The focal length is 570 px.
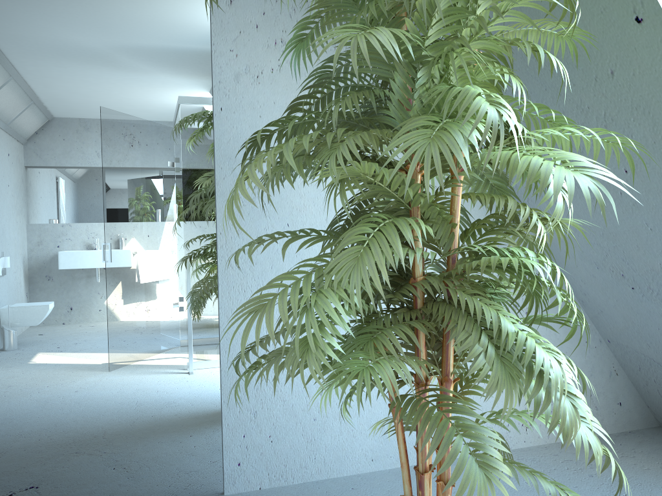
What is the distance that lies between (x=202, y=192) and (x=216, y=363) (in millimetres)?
684

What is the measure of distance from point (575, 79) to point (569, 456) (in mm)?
1686

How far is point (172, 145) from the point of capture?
7.30ft

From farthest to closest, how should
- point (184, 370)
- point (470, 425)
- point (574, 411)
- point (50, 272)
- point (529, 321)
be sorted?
point (184, 370) → point (50, 272) → point (529, 321) → point (470, 425) → point (574, 411)

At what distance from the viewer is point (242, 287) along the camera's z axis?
7.55 ft

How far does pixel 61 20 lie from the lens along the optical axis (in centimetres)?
210

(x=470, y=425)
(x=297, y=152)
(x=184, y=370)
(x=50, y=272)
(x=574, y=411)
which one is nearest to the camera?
(x=574, y=411)

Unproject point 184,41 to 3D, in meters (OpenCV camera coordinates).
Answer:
(-0.57, -0.80, 2.23)

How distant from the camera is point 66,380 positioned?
2126mm

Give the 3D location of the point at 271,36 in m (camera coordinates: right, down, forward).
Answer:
(-0.24, -0.86, 2.32)

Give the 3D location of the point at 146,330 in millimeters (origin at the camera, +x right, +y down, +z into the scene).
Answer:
(-711, 320, 2208)

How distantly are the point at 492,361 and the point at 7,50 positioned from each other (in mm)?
1973

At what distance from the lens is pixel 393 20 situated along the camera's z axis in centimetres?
127

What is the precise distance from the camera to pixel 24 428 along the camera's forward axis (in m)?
2.09

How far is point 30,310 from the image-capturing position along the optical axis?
6.84ft

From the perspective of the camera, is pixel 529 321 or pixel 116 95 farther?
pixel 116 95

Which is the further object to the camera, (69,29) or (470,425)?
(69,29)

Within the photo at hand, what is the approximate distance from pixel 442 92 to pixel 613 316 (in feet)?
6.72

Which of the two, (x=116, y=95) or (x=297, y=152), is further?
(x=116, y=95)

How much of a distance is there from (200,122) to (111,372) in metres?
1.02

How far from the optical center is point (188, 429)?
7.42ft

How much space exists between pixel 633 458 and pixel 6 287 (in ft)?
8.82

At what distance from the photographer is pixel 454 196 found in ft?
4.35
